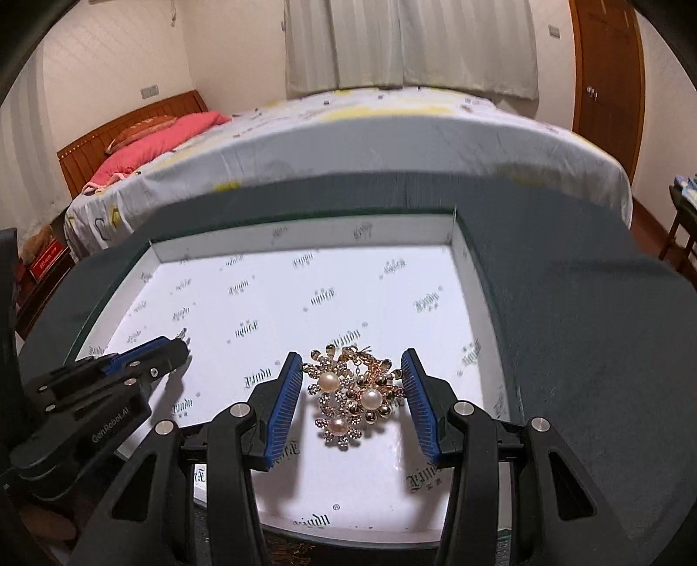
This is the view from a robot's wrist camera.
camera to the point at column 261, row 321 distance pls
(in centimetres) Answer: ~17.9 centimetres
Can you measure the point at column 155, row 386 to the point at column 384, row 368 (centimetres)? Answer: ~16.3 centimetres
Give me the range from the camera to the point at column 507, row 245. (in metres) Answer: ~0.210 metres
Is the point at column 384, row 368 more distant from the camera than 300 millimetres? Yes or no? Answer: no
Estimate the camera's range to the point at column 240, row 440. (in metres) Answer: ~0.064 metres
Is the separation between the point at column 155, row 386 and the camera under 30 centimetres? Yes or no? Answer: yes
